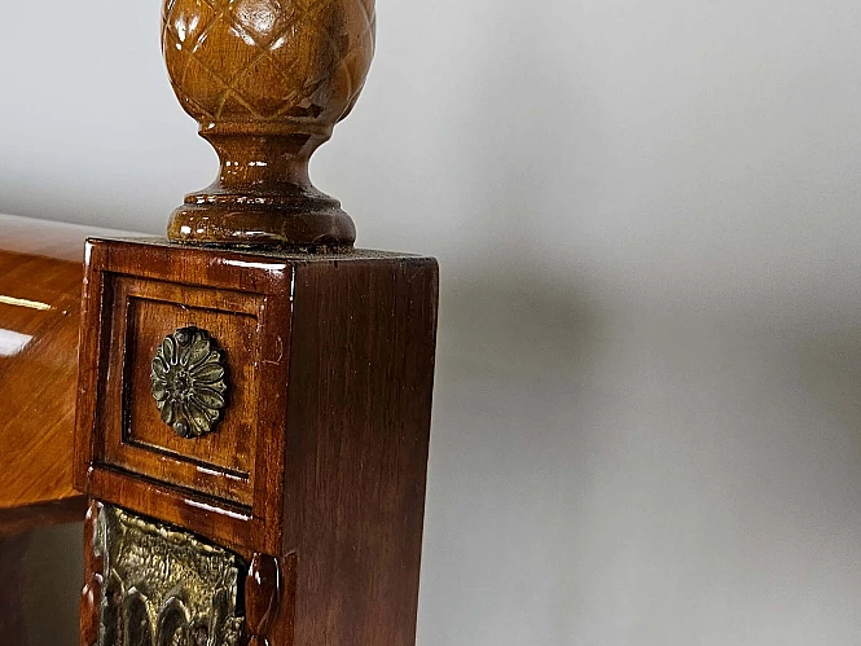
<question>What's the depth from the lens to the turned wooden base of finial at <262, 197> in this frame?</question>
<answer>about 38.1 centimetres</answer>
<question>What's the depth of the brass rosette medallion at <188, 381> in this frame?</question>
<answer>about 35.8 centimetres</answer>
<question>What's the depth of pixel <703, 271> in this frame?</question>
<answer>about 48.1 centimetres</answer>
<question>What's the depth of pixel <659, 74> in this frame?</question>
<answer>about 49.0 centimetres</answer>
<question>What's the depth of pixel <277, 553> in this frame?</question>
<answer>about 34.5 centimetres</answer>
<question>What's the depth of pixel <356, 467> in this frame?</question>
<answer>about 37.2 centimetres</answer>
